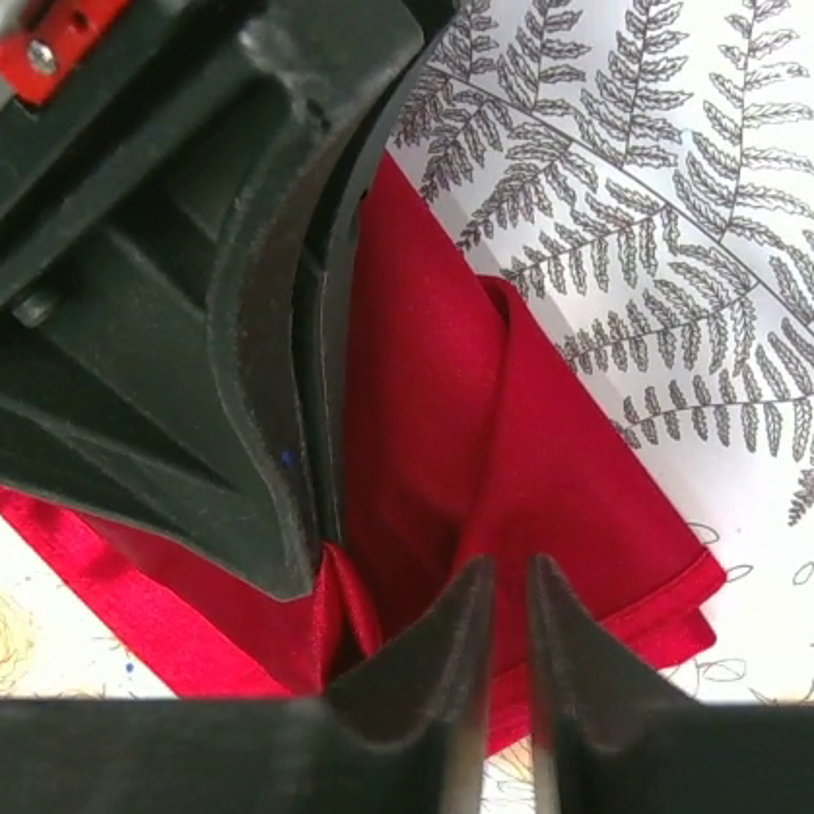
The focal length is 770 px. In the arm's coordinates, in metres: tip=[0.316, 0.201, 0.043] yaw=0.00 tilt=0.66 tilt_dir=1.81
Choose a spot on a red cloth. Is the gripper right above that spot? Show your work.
Red cloth: at (482, 451)
Spot straight below the gripper: (527, 538)
Offset right in the image ≈ -0.010 m
Offset up in the image ≈ 0.020 m
Image right, in the arm's axes = (cos(yaw), sin(yaw)) = (cos(0.00), sin(0.00)) = (1.000, 0.000)
Image up, in the arm's axes = (-sin(yaw), cos(yaw)) = (0.000, 1.000)
Move = offset right × image right + offset up × image up = -0.010 × (1.000, 0.000) + 0.020 × (0.000, 1.000) = (-0.010, 0.020) m
New position = tip + move = (0.316, 0.201) + (-0.010, 0.020) = (0.306, 0.221) m
Distance to move = √((-0.010)² + 0.020²) = 0.022 m
Lined up (within 0.02 m)? 0.022 ≥ 0.02, so no
